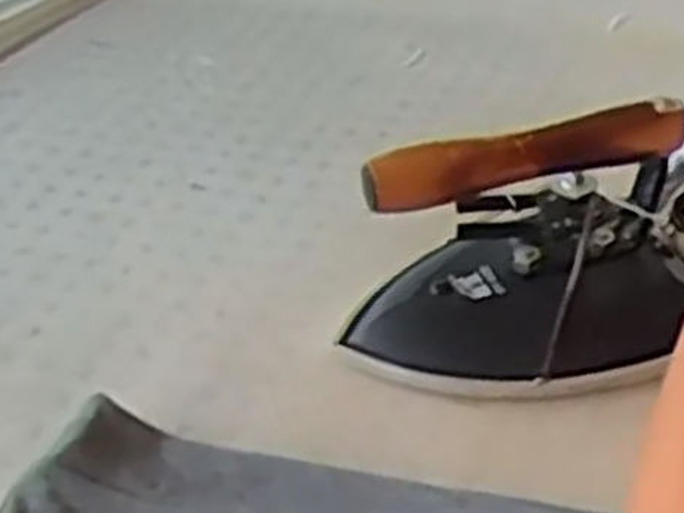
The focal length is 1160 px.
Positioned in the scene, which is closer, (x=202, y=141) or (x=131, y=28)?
(x=202, y=141)

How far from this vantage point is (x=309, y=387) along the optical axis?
62.1cm

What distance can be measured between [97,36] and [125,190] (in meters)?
0.310

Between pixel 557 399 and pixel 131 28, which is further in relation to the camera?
pixel 131 28

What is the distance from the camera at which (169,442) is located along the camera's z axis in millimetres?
584

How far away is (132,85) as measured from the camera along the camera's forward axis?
3.142 feet

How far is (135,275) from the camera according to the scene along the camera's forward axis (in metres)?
0.737

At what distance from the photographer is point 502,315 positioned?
61.3 centimetres

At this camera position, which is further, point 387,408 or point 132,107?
point 132,107

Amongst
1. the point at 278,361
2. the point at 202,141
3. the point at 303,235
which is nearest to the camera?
the point at 278,361

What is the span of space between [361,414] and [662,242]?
199mm

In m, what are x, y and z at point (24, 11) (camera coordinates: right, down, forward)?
(-0.304, -0.235, 1.129)

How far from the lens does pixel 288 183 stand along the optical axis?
808 mm

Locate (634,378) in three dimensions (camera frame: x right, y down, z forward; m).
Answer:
(0.149, 0.063, 0.587)

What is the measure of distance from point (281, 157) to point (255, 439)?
28.5 cm

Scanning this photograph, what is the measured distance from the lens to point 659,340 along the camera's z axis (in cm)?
59.6

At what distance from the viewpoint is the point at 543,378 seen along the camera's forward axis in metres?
0.590

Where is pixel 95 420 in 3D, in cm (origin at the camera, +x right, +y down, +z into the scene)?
(-11.9, 7.9, 57.4)

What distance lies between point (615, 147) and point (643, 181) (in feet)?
0.143

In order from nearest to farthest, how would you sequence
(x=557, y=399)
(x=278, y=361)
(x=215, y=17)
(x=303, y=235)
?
(x=557, y=399)
(x=278, y=361)
(x=303, y=235)
(x=215, y=17)

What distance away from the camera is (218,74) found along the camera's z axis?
3.057ft

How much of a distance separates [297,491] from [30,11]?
72.7 cm

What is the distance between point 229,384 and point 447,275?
133mm
